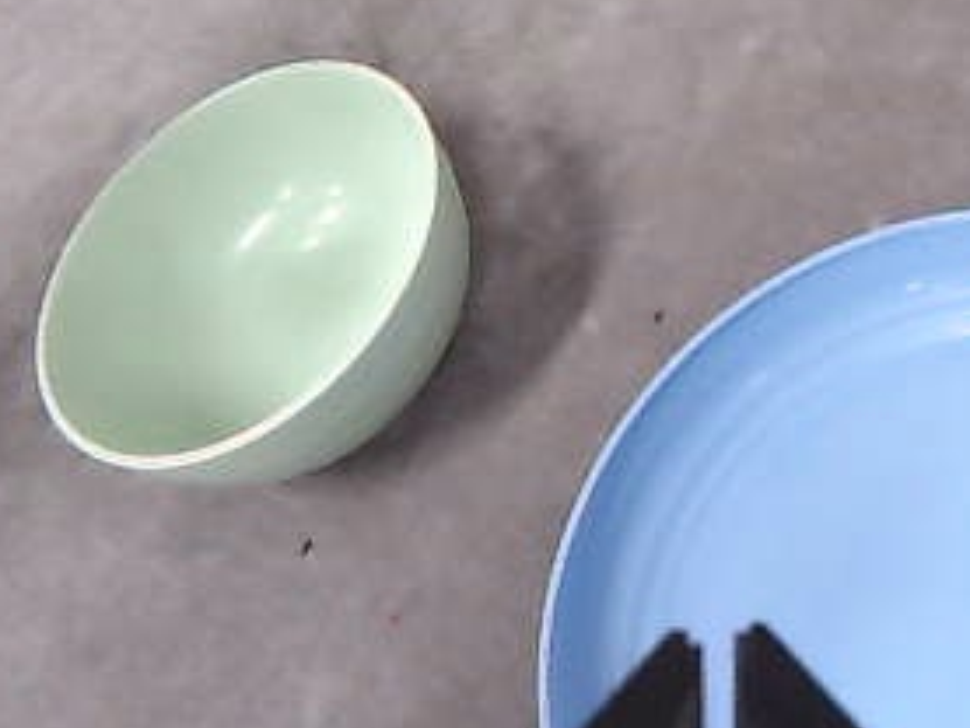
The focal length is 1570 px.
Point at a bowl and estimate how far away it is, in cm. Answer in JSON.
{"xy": [257, 288], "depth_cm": 50.9}
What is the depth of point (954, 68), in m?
0.446
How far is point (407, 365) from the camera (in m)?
0.428
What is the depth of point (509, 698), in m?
0.399
